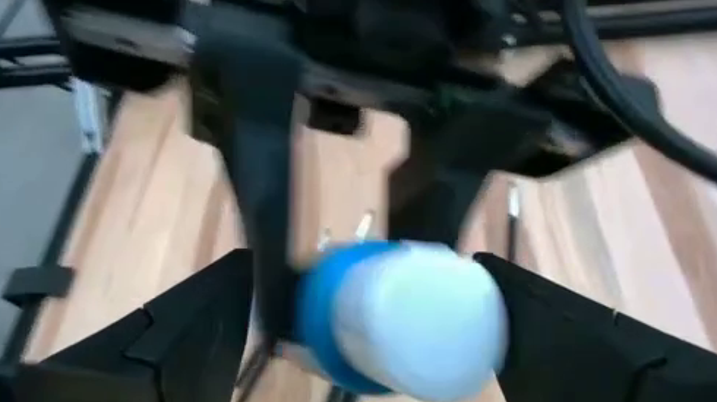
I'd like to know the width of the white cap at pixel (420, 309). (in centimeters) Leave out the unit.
3.2
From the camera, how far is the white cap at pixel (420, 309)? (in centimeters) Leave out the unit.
8.1
